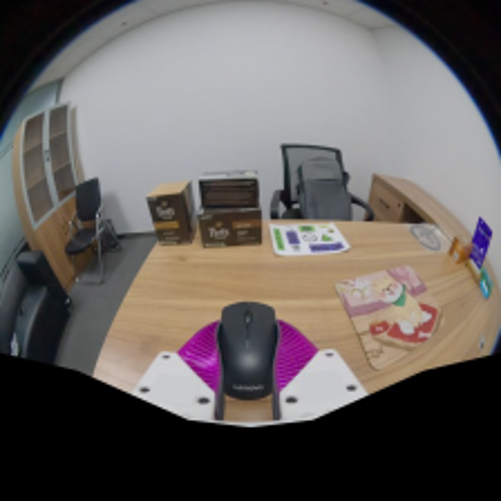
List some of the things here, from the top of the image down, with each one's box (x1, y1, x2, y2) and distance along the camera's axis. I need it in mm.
1. black metal-frame chair: [271, 143, 374, 221]; 1110 mm
2. black office chair: [271, 145, 374, 221]; 1046 mm
3. black backpack: [297, 157, 353, 219]; 1039 mm
4. wooden cabinet: [369, 174, 429, 224]; 1035 mm
5. brown coffee box: [148, 181, 197, 246]; 437 mm
6. brown coffee box: [199, 208, 262, 248]; 447 mm
7. white printed paper sheet: [268, 224, 351, 255]; 507 mm
8. cartoon mouse pad: [335, 266, 441, 369]; 293 mm

